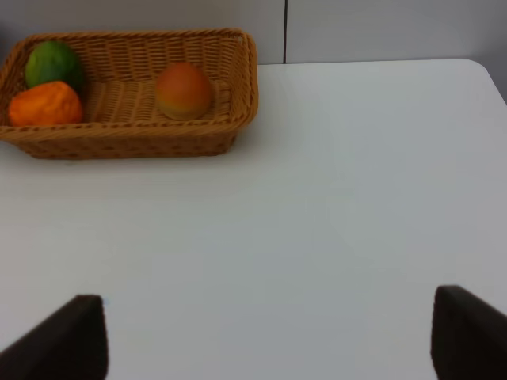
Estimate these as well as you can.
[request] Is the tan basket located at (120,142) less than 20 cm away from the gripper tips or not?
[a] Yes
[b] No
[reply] b
